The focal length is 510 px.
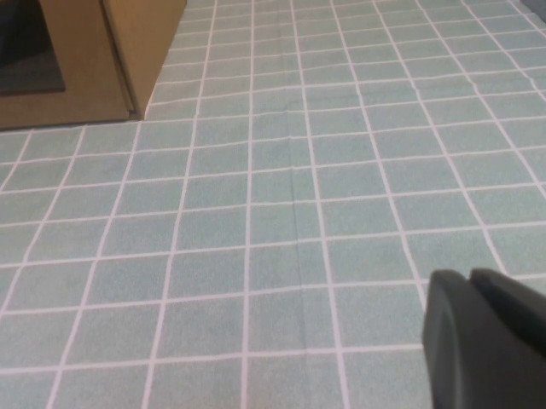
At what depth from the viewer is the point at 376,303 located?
284 mm

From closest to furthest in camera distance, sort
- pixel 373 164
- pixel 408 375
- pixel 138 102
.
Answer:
1. pixel 408 375
2. pixel 373 164
3. pixel 138 102

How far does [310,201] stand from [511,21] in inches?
14.20

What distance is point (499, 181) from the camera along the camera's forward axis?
1.164ft

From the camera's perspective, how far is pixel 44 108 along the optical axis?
453mm

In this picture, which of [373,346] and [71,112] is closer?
[373,346]

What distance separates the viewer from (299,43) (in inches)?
22.08

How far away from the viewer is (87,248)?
340 mm

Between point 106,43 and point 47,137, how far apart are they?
106mm

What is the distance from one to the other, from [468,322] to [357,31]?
0.540 meters

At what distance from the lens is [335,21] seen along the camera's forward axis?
59.9 centimetres

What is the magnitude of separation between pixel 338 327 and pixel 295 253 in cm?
6.1

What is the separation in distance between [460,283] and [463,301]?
0.039 ft

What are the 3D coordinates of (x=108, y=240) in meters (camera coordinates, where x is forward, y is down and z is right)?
(0.344, 0.020, -0.105)

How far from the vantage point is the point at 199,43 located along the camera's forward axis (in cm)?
58.6

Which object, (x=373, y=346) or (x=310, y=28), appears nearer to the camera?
(x=373, y=346)

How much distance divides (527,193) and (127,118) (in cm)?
32.6

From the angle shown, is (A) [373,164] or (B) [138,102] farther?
(B) [138,102]

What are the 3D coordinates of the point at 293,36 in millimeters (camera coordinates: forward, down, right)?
(577, -195, 31)

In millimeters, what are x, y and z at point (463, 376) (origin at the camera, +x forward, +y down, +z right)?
(49, 16, 19)

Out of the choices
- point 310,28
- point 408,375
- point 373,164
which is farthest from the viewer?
point 310,28

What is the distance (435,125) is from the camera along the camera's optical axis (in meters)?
0.414

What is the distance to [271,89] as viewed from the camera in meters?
0.487
